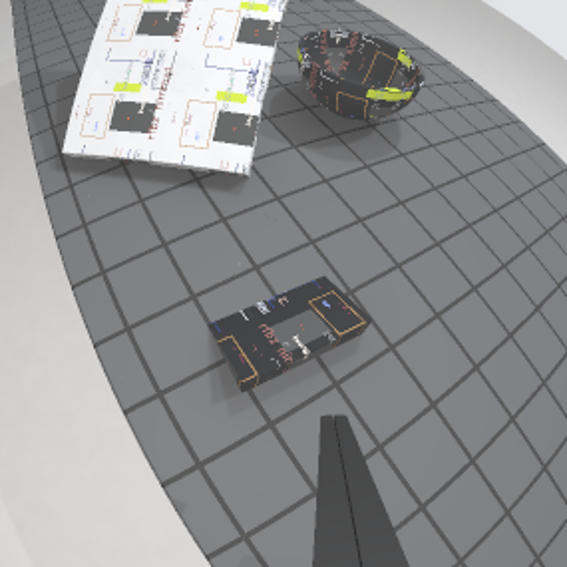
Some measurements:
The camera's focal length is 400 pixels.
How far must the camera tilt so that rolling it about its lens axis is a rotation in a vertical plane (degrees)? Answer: 59°.
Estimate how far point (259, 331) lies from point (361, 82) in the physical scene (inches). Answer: 12.9 inches.
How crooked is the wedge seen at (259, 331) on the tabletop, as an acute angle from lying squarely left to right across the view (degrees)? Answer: 29°.
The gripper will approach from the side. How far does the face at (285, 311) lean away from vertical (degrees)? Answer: 67°.
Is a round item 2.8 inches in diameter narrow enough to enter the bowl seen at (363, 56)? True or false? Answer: True.
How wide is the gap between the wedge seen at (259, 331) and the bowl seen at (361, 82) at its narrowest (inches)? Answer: 6.7 inches.
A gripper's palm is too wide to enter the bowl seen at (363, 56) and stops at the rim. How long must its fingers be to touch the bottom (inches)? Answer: 2.5 inches.
